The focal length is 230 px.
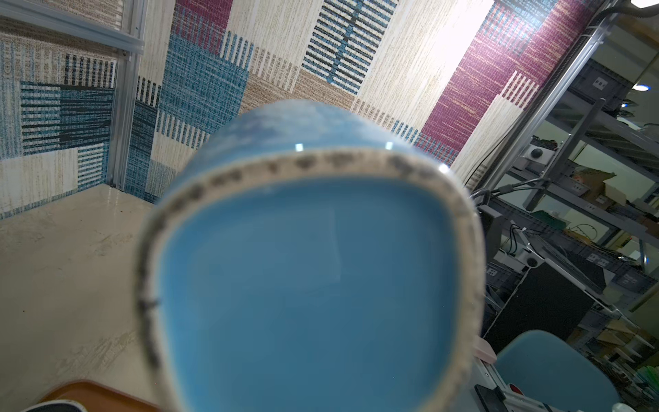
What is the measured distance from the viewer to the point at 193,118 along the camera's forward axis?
2.140 feet

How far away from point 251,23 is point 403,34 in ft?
1.217

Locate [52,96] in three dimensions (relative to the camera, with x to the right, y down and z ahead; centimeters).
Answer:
(-56.0, -20.3, 48.8)

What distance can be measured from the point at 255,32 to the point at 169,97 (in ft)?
0.954

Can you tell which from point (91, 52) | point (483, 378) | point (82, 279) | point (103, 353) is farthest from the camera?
point (483, 378)

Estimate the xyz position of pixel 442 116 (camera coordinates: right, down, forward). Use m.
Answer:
(0.337, -0.207, 0.618)

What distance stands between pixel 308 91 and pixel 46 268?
63.8 cm

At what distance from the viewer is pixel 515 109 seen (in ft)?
2.017

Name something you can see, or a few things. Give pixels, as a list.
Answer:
- blue chair (549, 367)

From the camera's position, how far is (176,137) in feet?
2.211

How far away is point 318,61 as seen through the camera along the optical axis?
0.585 metres

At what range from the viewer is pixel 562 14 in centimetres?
53.9

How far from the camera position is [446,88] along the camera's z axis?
59.5 cm

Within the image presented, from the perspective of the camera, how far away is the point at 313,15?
55.2 cm

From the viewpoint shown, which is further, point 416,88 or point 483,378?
point 483,378

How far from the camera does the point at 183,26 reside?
0.579 metres

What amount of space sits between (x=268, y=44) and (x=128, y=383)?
0.683 metres

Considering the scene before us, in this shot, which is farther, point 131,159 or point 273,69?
point 131,159
